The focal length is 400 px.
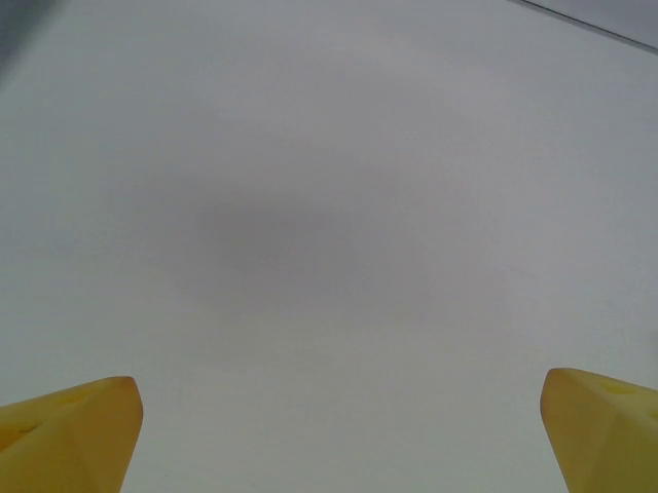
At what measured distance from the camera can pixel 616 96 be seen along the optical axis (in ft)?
1.189

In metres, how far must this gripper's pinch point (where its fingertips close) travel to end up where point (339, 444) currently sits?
0.132

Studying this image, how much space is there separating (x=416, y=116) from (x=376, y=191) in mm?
78

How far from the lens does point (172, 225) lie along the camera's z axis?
234mm

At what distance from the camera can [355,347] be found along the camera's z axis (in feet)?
0.747

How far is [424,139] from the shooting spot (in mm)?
296

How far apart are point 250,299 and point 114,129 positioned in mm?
139

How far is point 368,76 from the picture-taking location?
1.015 feet

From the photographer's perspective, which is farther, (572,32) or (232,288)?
(572,32)

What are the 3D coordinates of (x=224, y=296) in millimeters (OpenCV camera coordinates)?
(-56, 28, 224)

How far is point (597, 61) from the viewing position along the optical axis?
37.7 cm

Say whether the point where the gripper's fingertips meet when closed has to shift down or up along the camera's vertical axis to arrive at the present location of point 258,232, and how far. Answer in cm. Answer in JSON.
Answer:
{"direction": "up", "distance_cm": 4.3}

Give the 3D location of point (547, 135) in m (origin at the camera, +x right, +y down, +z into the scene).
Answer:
(0.180, -0.090, 0.324)

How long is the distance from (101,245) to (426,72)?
0.269 m

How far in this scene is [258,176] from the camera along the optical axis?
0.844 feet

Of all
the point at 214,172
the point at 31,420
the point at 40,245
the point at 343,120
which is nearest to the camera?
the point at 31,420

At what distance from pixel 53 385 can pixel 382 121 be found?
256 millimetres

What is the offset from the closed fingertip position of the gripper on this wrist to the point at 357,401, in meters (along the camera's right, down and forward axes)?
(0.015, 0.049, 0.123)

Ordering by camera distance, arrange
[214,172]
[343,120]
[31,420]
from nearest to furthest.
[31,420], [214,172], [343,120]

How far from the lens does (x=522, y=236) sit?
0.920ft

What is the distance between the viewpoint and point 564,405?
0.275 feet

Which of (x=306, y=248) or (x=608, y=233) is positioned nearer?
(x=306, y=248)

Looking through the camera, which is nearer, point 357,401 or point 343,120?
point 357,401

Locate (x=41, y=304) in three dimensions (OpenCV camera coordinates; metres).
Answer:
(-0.145, 0.030, 0.204)

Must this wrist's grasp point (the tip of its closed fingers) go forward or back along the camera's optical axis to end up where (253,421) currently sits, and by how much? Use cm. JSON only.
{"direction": "forward", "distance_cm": 11.0}

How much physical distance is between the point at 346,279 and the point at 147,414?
0.126 meters

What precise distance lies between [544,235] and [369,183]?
13.1 centimetres
